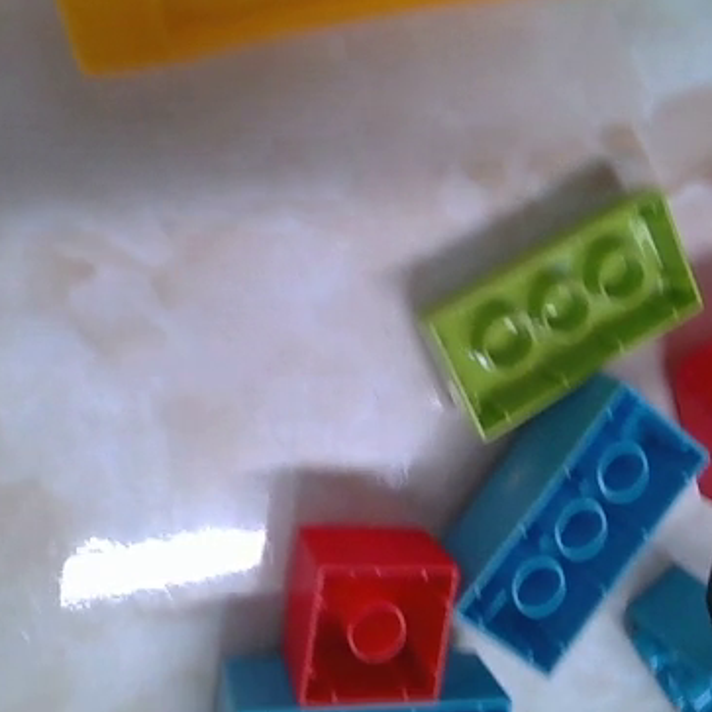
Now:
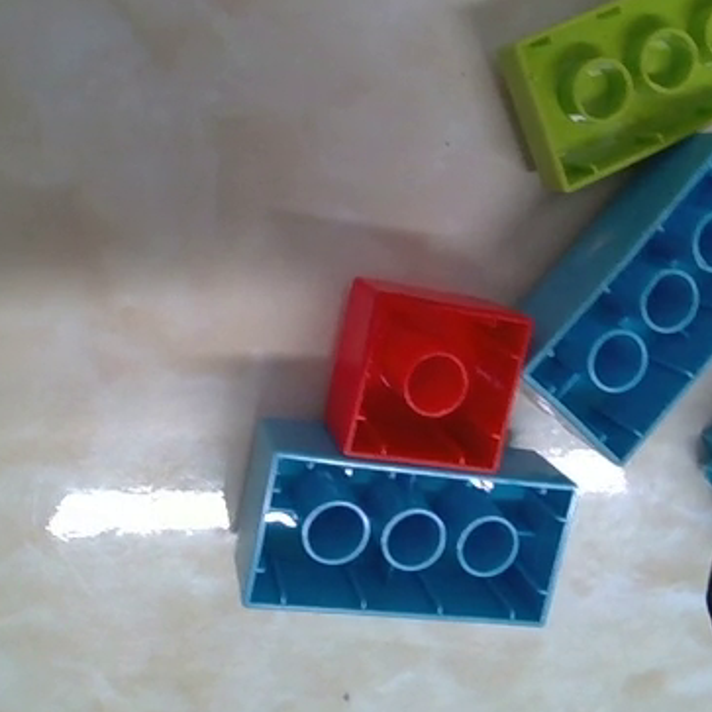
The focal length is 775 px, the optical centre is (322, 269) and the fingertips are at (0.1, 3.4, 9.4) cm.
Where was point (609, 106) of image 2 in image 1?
[516, 354]
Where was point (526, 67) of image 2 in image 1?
[442, 327]
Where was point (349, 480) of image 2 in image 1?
out of view
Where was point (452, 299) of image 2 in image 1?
[385, 554]
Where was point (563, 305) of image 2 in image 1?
[486, 544]
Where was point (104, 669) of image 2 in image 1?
out of view
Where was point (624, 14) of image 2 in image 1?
[526, 270]
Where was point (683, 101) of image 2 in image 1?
[582, 340]
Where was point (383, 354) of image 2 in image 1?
[327, 614]
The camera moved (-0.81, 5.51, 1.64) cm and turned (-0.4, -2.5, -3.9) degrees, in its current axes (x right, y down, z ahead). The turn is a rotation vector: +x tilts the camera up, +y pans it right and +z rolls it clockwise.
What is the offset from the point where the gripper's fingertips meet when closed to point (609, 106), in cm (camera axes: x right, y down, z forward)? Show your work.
In image 1: (516, 354)
Lens distortion: small
With the camera's turn undone = (516, 354) rotated by (0.4, 2.5, 3.9) degrees = (546, 364)
Disparity in y = 364 − 106 = 258 px
Pixels from centre = 364 − 269 = 95 px
Depth = (focal length × move down − pixels from centre × move ahead) / disparity = (775 × 5.51 − 95 × 1.64) / 258 = (4270.25 − 155.8) / 258 = 4114.45 / 258 = 15.9 cm
Right of the camera = (x − centre x) × depth / focal length = (609 − 322) × 15.9 / 775 = 5.9 cm
Down from the camera = (y − centre y) × depth / focal length = (106 − 269) × 15.9 / 775 = -3.3 cm
Offset = (right, down, depth) − fingertips = (5.9, -3.3, 15.9) − (0.1, 3.4, 9.4) = (5.8, -6.7, 6.5) cm
Between the fingers? no
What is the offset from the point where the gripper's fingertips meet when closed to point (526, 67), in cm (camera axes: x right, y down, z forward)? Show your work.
In image 1: (442, 327)
Lens distortion: small
With the camera's turn undone = (442, 327) rotated by (0.4, 2.5, 3.9) degrees = (473, 331)
Disparity in y = 331 − 67 = 264 px
Pixels from centre = 331 − 269 = 62 px
Depth = (focal length × move down − pixels from centre × move ahead) / disparity = (775 × 5.51 − 62 × 1.64) / 264 = (4270.25 − 101.68) / 264 = 4168.57 / 264 = 15.8 cm
Right of the camera = (x − centre x) × depth / focal length = (526 − 322) × 15.8 / 775 = 4.2 cm
Down from the camera = (y − centre y) × depth / focal length = (67 − 269) × 15.8 / 775 = -4.1 cm
Offset = (right, down, depth) − fingertips = (4.2, -4.1, 15.8) − (0.1, 3.4, 9.4) = (4.1, -7.5, 6.4) cm
Between the fingers? no
